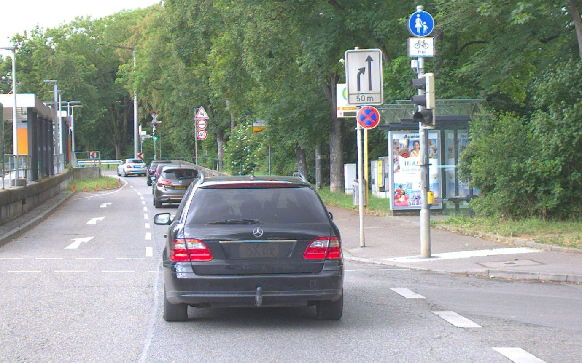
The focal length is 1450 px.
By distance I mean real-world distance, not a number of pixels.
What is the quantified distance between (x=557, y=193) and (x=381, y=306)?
47.4 feet

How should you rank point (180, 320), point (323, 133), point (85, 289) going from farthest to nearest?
point (323, 133), point (85, 289), point (180, 320)

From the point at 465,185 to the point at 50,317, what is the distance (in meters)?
22.2

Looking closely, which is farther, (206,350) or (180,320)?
(180,320)

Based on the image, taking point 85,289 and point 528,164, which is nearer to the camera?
point 85,289

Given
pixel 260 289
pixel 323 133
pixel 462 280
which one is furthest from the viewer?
pixel 323 133

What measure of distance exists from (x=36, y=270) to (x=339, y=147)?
41.0 metres

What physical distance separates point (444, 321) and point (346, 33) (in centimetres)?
2828

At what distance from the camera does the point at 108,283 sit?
62.9 ft

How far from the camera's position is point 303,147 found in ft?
203

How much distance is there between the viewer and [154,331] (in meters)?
13.7

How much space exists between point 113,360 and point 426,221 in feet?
78.4

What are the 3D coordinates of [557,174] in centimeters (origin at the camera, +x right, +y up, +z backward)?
(539, 14, -2937)

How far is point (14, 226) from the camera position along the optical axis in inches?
1333

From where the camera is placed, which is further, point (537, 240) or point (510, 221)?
point (510, 221)

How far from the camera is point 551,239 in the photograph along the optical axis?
25.7 m

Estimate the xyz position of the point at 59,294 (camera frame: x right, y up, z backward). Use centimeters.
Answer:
(-283, -137, -1764)

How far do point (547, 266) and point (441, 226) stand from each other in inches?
406

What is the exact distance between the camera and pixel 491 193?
104 ft

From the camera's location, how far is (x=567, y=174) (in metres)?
29.3

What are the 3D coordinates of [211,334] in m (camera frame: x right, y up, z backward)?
(-0.73, -1.40, -13.26)

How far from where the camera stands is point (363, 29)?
40962 mm

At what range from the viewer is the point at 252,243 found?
516 inches
